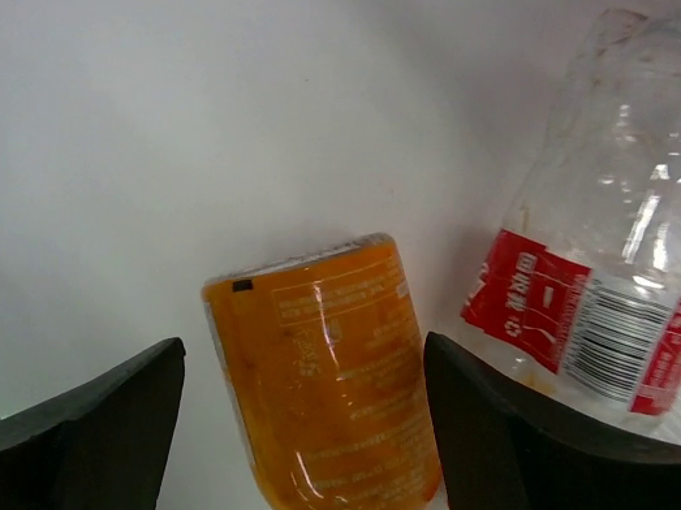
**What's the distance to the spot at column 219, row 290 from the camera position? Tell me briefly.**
That's 5.6 inches.

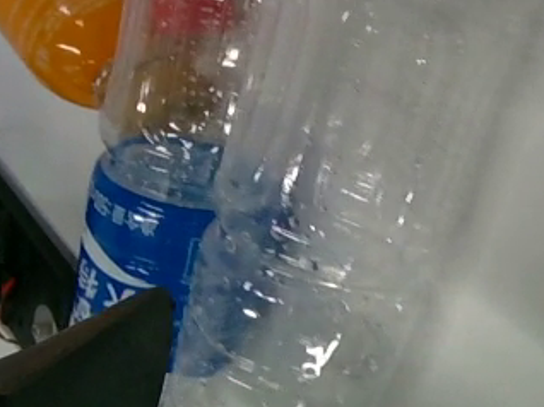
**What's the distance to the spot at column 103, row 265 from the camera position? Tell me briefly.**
That's 8.7 inches.

